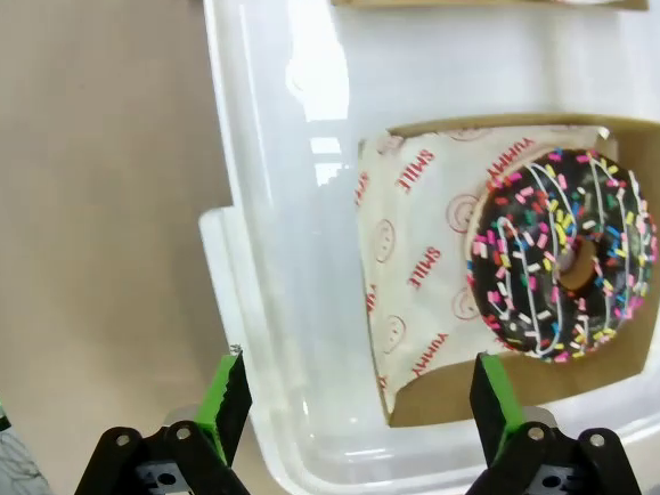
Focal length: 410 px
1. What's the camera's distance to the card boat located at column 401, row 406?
7.3 inches.
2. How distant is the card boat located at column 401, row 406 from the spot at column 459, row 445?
2.4 inches.
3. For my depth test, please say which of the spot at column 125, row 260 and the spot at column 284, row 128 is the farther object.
The spot at column 125, row 260.
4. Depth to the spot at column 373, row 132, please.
6.7 inches.
